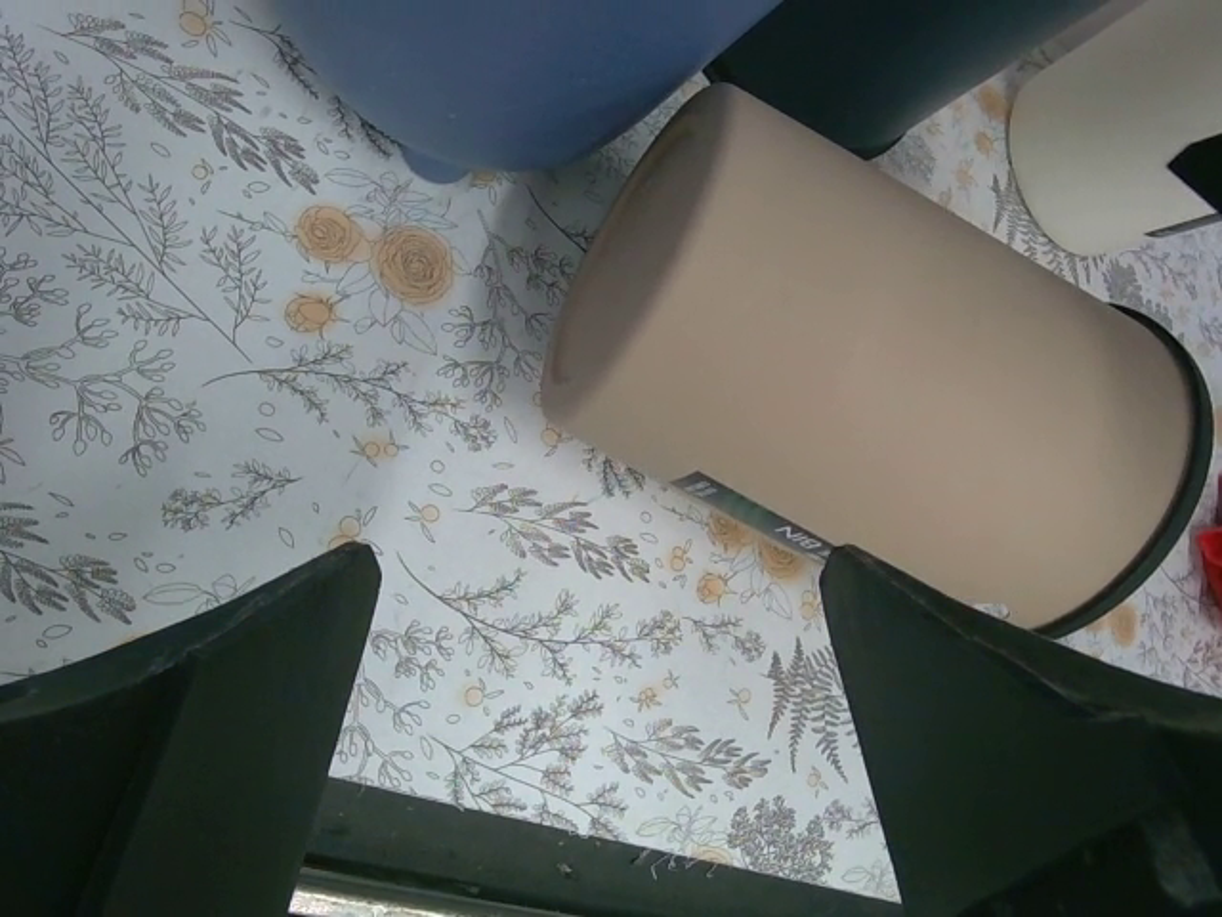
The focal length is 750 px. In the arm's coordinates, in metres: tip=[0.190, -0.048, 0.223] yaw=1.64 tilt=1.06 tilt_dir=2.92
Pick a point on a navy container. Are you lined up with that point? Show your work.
Navy container: pixel (482, 85)
Where the gripper would land if it went straight down: (391, 557)
Error right in the image ≈ 0.007 m
Error up in the image ≈ 0.174 m
Image right, in the arm's axes = (cos(yaw), sin(yaw)) = (cos(1.64), sin(1.64)) = (-0.069, 0.998)
Image up, in the arm's axes = (-sin(yaw), cos(yaw)) = (-0.998, -0.069)
Move = error right × image right + error up × image up = 0.007 × (-0.069, 0.998) + 0.174 × (-0.998, -0.069) = (-0.174, -0.005) m
New position = tip + move = (0.190, -0.048) + (-0.174, -0.005) = (0.016, -0.053) m
Distance to move = √((-0.174)² + (-0.005)²) = 0.174 m
Lined up (within 0.02 m)? 0.174 ≥ 0.02, so no
